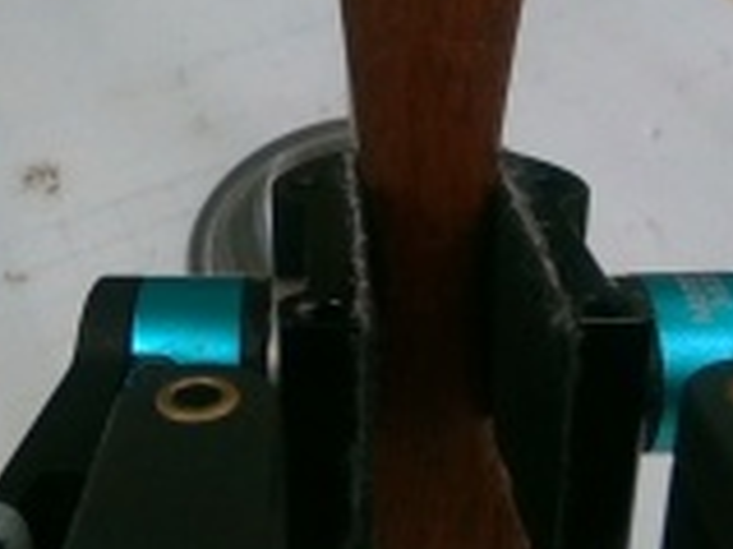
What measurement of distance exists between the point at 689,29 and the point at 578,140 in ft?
0.329

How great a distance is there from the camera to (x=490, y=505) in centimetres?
9.8

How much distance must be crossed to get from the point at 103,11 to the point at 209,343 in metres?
0.464

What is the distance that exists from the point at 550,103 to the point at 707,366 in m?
0.385

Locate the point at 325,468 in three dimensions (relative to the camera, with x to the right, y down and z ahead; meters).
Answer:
(-0.003, 0.015, 0.078)

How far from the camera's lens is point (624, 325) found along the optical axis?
0.073 meters

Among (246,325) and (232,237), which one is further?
(232,237)

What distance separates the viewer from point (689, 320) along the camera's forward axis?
0.077m

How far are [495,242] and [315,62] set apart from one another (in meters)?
0.394

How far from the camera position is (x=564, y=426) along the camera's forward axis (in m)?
0.076

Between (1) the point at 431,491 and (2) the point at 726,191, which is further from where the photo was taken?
(2) the point at 726,191

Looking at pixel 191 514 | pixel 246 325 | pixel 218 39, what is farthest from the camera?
pixel 218 39

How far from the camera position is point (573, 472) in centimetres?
7.8

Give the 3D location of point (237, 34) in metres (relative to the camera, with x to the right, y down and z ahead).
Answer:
(-0.064, -0.118, 0.485)

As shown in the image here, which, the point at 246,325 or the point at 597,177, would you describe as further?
the point at 597,177

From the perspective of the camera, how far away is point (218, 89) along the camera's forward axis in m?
0.457

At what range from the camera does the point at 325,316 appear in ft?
0.249

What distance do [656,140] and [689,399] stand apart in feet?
1.241

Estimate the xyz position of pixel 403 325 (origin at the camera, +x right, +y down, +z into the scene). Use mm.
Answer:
(3, 5, 94)

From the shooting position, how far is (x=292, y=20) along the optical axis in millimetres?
491

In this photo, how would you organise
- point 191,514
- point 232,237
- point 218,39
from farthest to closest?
1. point 218,39
2. point 232,237
3. point 191,514

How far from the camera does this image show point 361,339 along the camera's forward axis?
0.076 m
